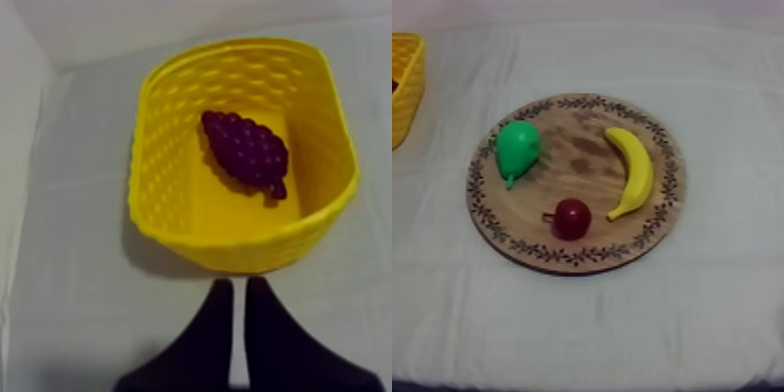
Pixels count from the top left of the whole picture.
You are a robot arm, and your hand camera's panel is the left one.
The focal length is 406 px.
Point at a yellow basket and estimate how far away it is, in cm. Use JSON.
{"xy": [317, 224], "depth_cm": 30.1}
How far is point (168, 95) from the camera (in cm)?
43.6
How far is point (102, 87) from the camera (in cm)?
58.5
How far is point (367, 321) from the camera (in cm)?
36.0
